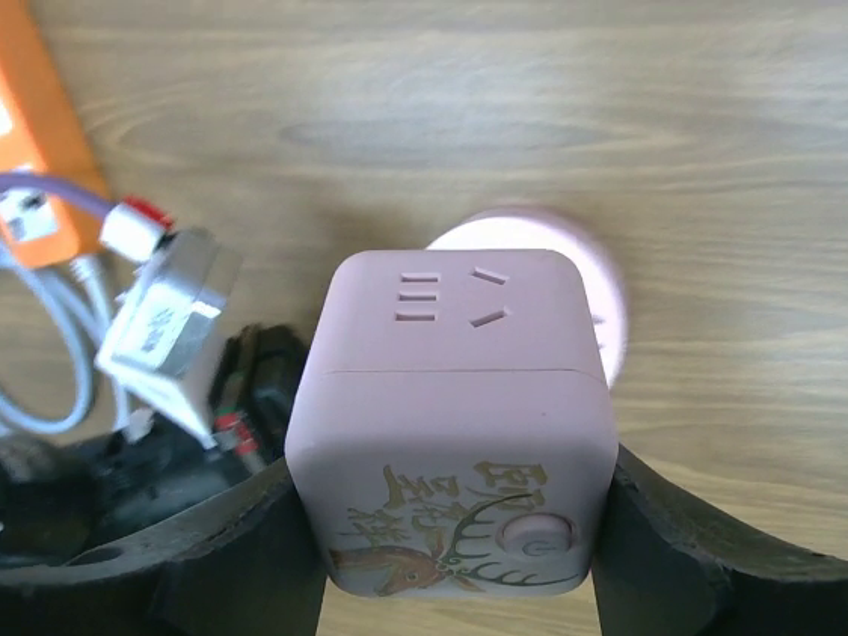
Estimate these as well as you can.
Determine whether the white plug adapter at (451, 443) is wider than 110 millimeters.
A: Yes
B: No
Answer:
B
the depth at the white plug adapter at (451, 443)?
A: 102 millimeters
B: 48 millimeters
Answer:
A
